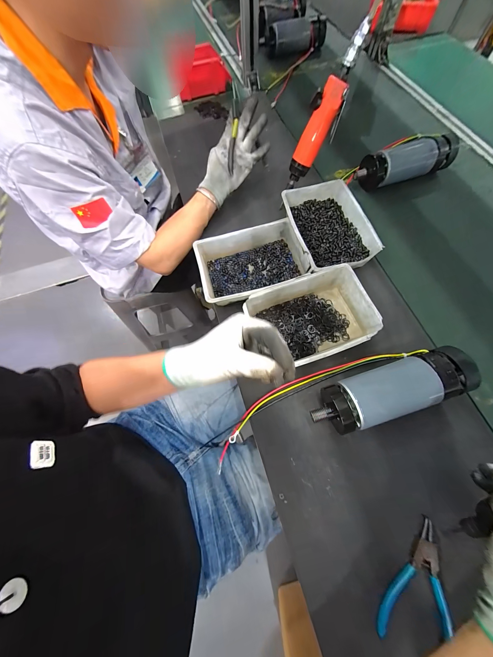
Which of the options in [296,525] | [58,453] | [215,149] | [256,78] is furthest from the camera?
[256,78]

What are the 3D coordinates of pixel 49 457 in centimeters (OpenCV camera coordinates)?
(-20.9, 13.6, 24.0)

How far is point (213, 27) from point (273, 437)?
62.74 inches

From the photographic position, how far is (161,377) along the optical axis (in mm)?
310

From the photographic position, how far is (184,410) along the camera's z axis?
0.500m

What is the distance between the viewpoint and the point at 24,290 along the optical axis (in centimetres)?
146.0

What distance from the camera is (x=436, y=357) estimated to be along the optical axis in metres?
0.327

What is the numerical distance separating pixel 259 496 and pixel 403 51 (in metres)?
1.456

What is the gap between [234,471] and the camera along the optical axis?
1.610 feet

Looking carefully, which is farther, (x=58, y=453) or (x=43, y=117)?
(x=43, y=117)

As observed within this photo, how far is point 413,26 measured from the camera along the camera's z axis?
81.2cm

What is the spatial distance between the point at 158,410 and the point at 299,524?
33.0 cm

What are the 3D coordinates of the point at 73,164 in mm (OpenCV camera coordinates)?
(-268, -254, 352)

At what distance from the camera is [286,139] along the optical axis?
0.701 m

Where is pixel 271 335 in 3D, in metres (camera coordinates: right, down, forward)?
(0.026, 0.007, 0.240)

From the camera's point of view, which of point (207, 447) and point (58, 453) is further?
point (207, 447)

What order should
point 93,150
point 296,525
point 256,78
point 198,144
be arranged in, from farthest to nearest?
point 256,78 > point 198,144 > point 93,150 > point 296,525

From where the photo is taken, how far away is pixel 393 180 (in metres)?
0.542

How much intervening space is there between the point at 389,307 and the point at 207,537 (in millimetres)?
536

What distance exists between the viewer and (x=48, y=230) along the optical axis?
0.528 m

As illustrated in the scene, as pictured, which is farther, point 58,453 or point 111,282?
point 111,282

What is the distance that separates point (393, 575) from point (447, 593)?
3.72 inches

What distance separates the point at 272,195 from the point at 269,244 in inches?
5.64
